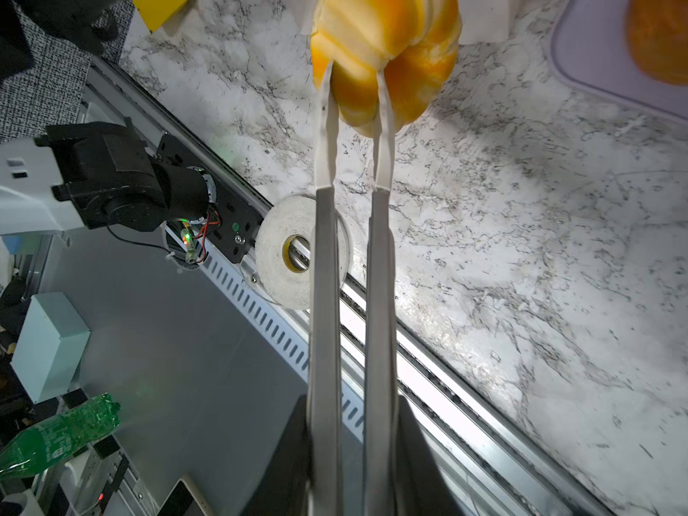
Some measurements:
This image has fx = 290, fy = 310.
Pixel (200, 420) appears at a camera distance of 17.3 in.
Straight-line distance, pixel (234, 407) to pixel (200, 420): 2.9 in.
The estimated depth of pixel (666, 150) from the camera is 7.9 in.
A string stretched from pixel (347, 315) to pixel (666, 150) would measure 11.8 in.
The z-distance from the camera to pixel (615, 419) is 9.1 in.
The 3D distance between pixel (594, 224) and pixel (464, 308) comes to 4.8 in.
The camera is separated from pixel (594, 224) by 8.8 in.
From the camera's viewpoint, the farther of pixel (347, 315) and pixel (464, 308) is pixel (347, 315).
